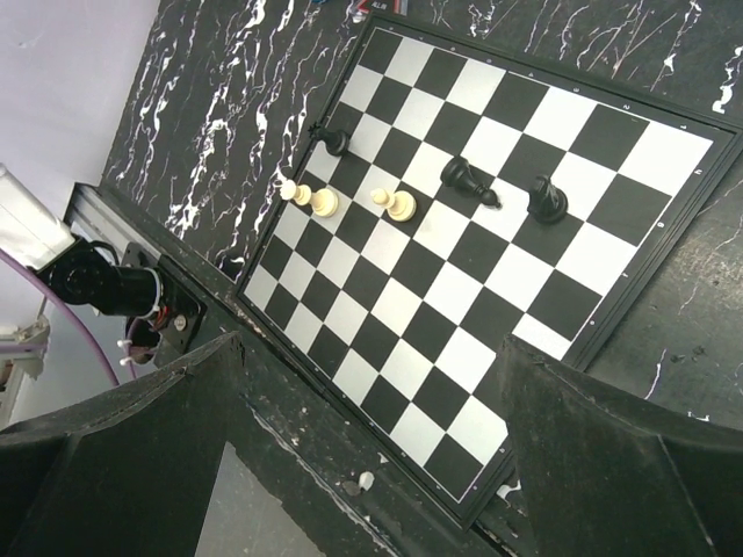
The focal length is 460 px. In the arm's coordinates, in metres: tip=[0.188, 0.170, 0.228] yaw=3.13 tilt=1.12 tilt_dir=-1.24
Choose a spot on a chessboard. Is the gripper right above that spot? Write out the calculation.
Chessboard: pixel (398, 312)
Going straight down, the gripper lands at: (531, 347)
Gap right in the image ≈ -0.103 m
Gap up in the image ≈ 0.027 m
Image right, in the arm's axes = (cos(yaw), sin(yaw)) = (cos(3.13), sin(3.13)) = (-1.000, 0.012)
Image up, in the arm's axes = (-sin(yaw), cos(yaw)) = (-0.012, -1.000)
Move = gap right × image right + gap up × image up = -0.103 × (-1.000, 0.012) + 0.027 × (-0.012, -1.000) = (0.103, -0.028) m
Goal = tip + move = (0.188, 0.170) + (0.103, -0.028) = (0.291, 0.142) m
Length of the move = √(0.103² + (-0.028)²) = 0.107 m
Lined up (within 0.02 m)? 0.107 ≥ 0.02, so no
